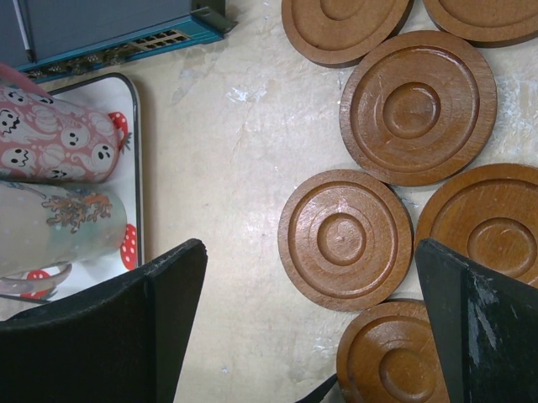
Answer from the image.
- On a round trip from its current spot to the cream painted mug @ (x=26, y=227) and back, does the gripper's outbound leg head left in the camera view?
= yes
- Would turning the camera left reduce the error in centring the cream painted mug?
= yes
